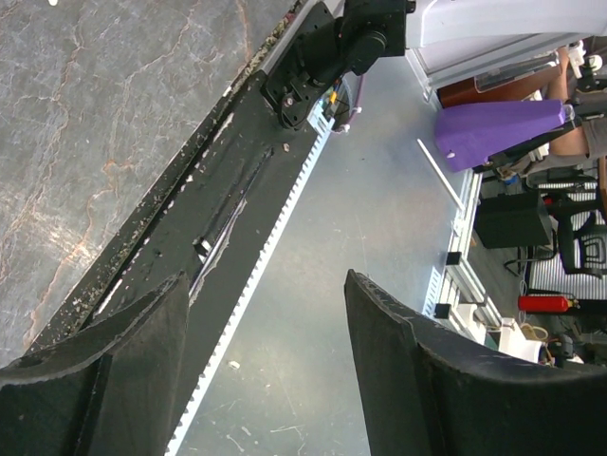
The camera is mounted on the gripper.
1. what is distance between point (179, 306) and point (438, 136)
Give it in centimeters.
My estimate is 76.5 centimeters.
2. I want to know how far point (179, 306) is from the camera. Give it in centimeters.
I'd estimate 12.4 centimeters.
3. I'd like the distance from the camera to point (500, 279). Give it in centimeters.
The depth is 361.3 centimeters.
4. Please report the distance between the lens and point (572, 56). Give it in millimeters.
I'd say 1170 millimeters.
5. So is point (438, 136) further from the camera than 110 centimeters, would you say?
no
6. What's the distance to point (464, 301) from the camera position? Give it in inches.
It's roughly 32.6 inches from the lens.
